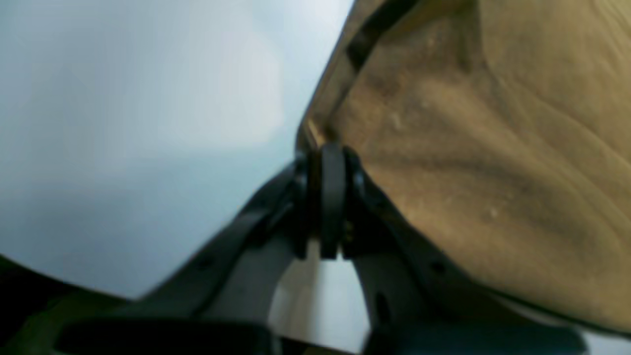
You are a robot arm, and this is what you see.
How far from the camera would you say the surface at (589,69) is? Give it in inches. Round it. 6
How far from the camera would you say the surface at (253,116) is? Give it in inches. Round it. 4
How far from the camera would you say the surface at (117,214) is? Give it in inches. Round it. 4
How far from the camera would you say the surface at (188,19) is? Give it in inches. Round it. 4
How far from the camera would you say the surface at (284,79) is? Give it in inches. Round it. 4
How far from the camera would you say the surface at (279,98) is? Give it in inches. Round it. 4
